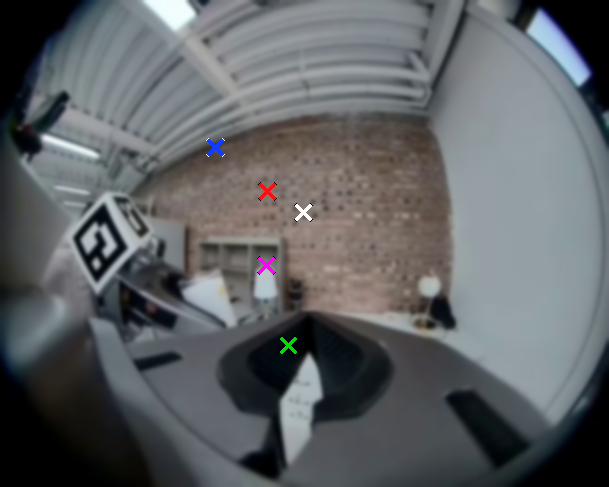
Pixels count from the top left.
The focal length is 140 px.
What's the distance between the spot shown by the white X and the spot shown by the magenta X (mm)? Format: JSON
{"value_mm": 530}
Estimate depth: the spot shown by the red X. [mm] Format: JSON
{"value_mm": 1186}
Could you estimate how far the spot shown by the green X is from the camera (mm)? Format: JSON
{"value_mm": 80}
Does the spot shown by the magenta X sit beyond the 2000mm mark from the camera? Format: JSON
{"value": false}
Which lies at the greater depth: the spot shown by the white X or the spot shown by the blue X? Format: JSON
{"value": "spot shown by the blue X"}
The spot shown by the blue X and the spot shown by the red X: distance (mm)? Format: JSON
{"value_mm": 1039}
